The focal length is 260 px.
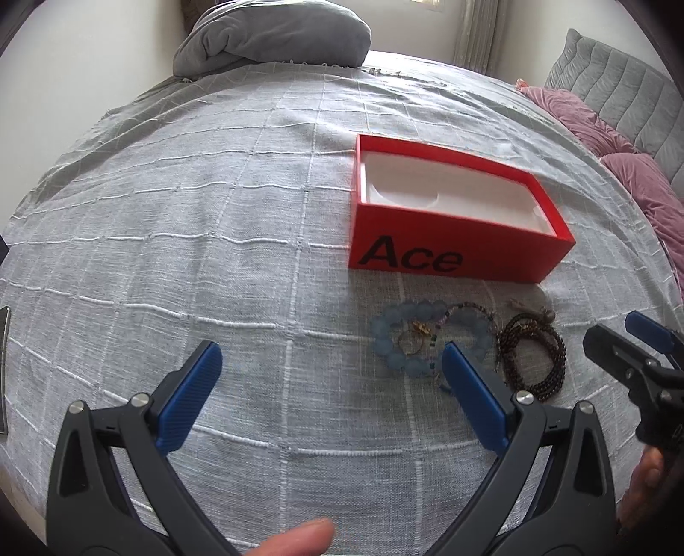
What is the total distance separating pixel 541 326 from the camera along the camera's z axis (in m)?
0.154

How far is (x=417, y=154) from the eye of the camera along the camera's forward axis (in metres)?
0.196

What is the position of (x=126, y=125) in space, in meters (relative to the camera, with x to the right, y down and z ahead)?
(-0.403, -0.282, 0.342)

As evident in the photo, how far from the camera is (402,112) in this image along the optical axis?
365 millimetres

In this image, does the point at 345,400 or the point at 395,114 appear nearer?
the point at 345,400

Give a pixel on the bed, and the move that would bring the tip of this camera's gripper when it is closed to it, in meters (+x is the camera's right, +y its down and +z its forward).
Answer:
(171, 257), offset (-0.128, -0.044, 0.053)

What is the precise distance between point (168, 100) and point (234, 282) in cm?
52.2

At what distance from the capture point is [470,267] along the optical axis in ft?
0.558

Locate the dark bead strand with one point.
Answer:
[535,359]

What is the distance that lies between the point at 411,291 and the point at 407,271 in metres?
0.015

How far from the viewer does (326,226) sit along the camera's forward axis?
0.679 ft

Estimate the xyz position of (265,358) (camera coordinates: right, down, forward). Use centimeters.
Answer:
(-3.8, 5.2, 14.4)

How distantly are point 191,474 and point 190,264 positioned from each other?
147 millimetres

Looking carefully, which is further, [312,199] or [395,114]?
[395,114]

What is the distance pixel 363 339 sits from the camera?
0.504ft

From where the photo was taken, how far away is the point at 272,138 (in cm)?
29.5

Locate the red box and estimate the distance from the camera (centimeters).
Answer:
[449,257], 16.3 centimeters

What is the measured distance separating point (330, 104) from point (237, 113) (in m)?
0.153

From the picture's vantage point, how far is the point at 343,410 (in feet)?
0.422

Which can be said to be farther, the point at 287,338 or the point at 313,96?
the point at 313,96
